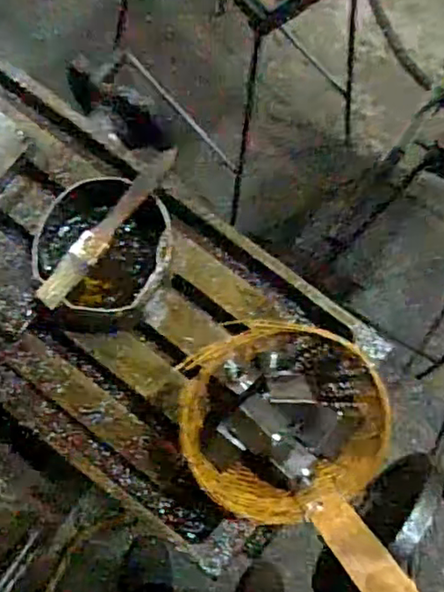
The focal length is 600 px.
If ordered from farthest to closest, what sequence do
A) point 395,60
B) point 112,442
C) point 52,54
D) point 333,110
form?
point 395,60, point 333,110, point 52,54, point 112,442

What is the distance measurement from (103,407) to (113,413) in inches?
0.40

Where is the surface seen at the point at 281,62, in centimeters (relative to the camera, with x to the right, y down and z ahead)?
(14.2, -57.7, 162.2)

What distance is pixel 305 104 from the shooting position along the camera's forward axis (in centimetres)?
160.3

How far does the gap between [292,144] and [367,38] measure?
32.4 centimetres

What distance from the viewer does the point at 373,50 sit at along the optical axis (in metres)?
1.692

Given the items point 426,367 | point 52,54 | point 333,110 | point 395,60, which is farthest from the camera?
point 395,60

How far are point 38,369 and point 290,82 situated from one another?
4.349 ft

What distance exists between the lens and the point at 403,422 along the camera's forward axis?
4.622 ft

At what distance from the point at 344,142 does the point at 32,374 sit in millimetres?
1260

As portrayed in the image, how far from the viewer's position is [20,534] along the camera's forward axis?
0.472 metres

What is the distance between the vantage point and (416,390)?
1.404 m

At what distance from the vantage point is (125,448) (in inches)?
19.03

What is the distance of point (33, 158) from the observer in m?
0.532

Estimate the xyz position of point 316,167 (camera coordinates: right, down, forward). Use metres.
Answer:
(0.235, -0.322, 1.625)

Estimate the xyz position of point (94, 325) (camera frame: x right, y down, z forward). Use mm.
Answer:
(-106, 25, 491)

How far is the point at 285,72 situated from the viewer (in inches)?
63.90

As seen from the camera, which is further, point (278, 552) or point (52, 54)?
point (52, 54)

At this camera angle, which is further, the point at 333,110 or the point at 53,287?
the point at 333,110

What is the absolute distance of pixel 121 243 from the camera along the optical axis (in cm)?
50.7

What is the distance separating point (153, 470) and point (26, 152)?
0.962 feet

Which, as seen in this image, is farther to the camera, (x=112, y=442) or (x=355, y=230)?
(x=355, y=230)

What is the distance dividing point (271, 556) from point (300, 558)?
0.080 feet
